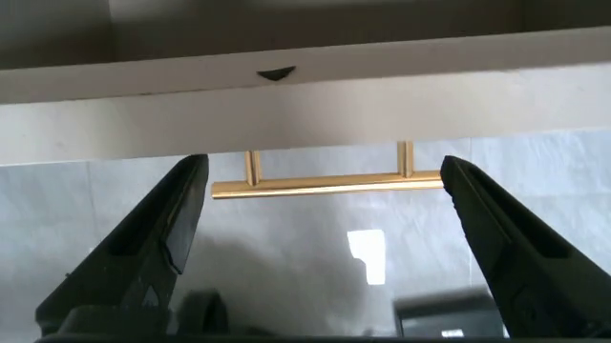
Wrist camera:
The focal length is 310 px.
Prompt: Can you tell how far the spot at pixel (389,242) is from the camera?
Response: 65.7 cm, roughly.

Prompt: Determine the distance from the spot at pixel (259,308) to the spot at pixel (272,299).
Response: I'd say 3.5 cm.

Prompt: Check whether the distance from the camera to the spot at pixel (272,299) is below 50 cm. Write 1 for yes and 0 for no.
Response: 0

